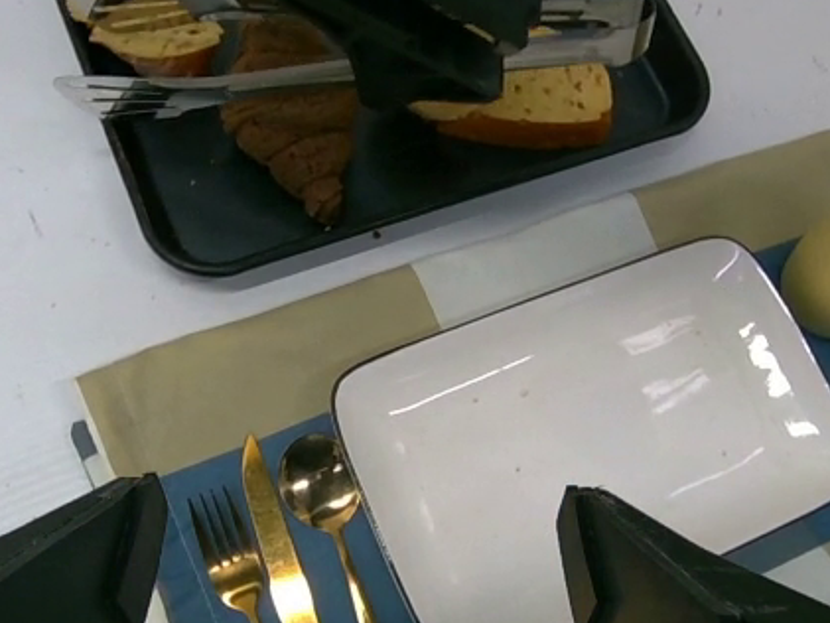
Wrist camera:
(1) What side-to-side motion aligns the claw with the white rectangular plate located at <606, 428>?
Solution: 11.7 centimeters to the right.
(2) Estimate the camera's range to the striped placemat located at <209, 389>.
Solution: About 38.3 centimeters.
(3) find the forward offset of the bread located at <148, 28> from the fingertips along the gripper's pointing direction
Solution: About 33.6 centimeters.
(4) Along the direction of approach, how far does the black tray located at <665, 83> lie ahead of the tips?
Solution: About 38.1 centimeters.
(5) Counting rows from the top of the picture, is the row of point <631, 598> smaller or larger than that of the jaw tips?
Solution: Larger.
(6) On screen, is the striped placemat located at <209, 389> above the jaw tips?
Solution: Yes.
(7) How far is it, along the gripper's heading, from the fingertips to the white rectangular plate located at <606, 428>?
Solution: About 16.8 centimeters.
